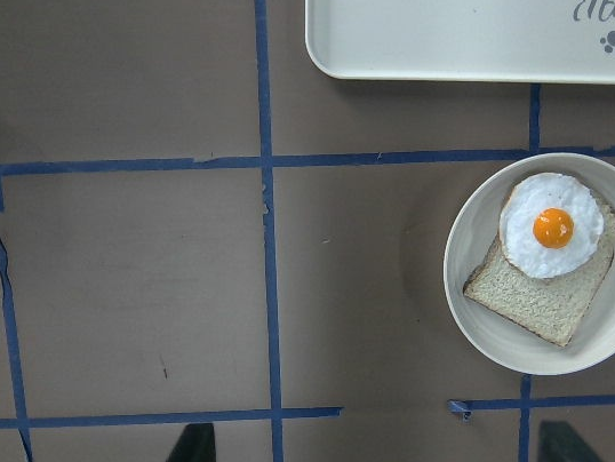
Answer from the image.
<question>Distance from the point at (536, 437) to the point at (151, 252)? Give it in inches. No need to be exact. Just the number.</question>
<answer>16</answer>
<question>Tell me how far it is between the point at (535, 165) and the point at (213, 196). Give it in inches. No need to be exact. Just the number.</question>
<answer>11</answer>
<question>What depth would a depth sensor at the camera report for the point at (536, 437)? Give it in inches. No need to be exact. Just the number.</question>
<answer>20</answer>
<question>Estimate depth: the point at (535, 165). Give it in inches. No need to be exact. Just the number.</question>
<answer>18</answer>
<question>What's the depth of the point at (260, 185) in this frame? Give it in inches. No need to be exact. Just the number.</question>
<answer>19</answer>
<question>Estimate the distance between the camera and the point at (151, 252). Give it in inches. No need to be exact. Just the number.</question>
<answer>19</answer>
